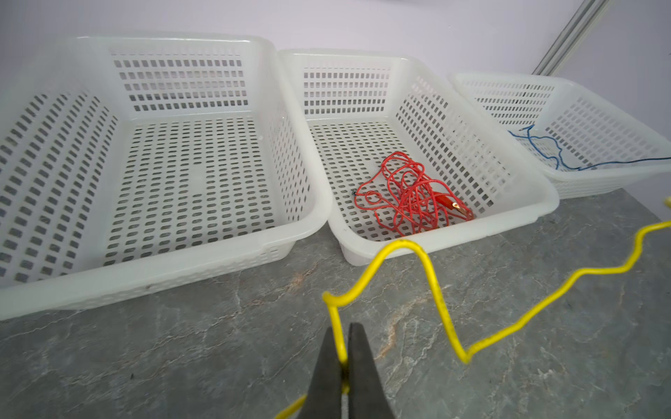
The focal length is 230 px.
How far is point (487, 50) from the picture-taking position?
57.1cm

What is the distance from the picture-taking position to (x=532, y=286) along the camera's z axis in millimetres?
309

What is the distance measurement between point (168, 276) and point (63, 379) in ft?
0.490

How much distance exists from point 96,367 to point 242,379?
0.117 metres

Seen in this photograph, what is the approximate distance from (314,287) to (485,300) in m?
0.206

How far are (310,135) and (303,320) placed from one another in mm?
175

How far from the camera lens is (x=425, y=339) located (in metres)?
0.249

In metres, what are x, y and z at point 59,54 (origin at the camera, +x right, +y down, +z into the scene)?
(-0.329, -0.167, 0.276)

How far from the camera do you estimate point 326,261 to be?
281 mm

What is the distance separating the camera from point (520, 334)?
26.8 cm

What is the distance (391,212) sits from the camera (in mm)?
336

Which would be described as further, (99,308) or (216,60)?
(216,60)

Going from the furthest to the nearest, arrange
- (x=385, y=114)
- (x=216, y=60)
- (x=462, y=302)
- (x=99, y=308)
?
(x=385, y=114), (x=216, y=60), (x=462, y=302), (x=99, y=308)

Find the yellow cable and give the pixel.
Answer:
(397, 242)

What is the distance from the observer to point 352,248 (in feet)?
0.576

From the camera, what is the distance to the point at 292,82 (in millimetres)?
384

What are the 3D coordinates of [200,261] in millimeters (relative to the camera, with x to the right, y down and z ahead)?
(-89, 33, 150)

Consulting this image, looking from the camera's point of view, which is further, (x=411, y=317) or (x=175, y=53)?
(x=175, y=53)
